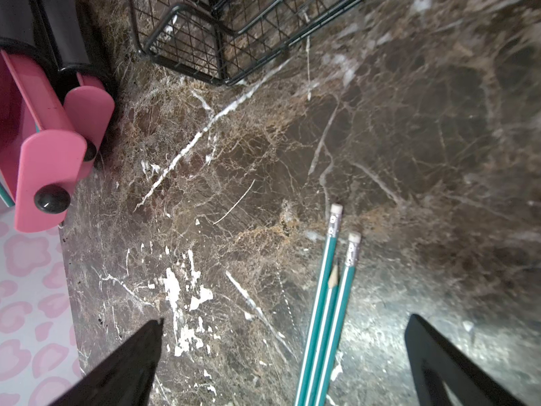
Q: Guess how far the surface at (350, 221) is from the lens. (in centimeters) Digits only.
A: 14.7
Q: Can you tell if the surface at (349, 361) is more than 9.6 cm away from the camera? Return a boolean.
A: True
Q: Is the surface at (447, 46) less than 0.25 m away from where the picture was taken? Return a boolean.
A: True
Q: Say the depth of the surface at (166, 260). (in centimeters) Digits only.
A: 27.9
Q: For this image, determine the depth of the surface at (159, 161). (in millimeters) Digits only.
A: 270
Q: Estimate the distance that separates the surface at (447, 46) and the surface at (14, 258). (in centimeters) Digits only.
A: 81.3
